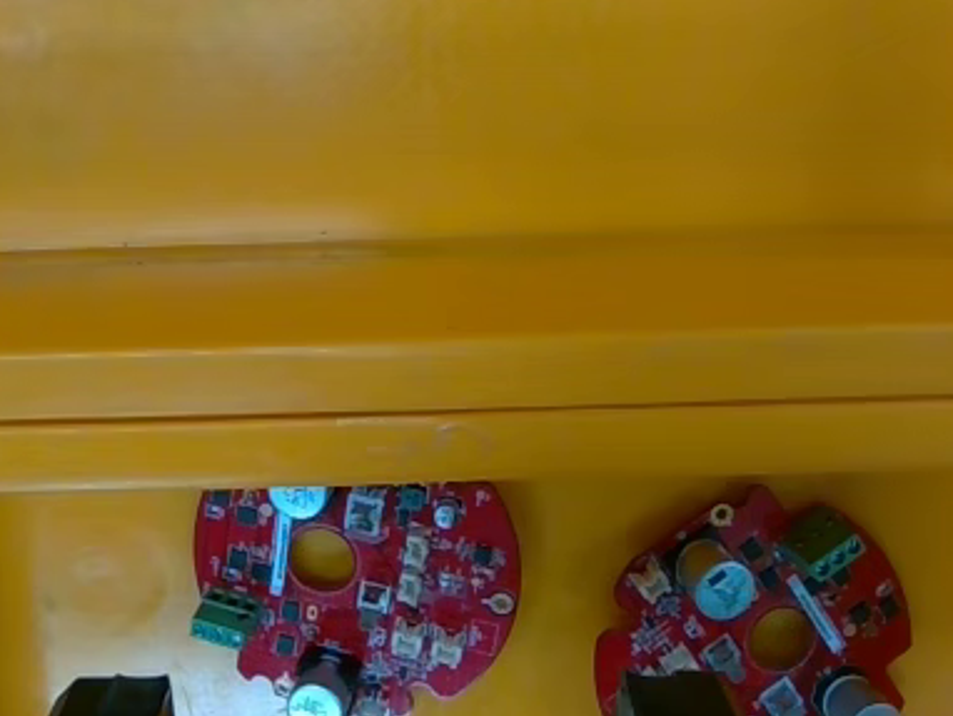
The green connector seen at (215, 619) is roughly 0.017 m across.
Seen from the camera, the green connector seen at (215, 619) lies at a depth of 0.264 m.
